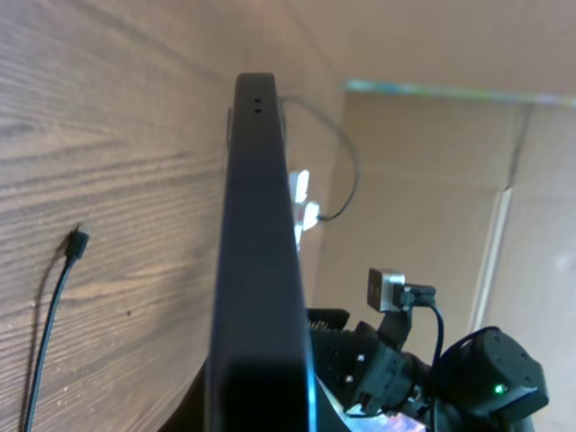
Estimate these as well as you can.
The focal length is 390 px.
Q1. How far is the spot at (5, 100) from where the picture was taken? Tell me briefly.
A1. Roughly 21.9 cm from the viewpoint.

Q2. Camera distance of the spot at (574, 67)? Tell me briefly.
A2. 75.6 cm from the camera.

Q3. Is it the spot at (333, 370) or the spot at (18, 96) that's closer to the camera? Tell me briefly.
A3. Should be the spot at (18, 96).

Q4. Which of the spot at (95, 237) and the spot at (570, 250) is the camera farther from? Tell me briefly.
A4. The spot at (570, 250).

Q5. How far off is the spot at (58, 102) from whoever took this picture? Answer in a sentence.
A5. Its depth is about 25.3 cm.

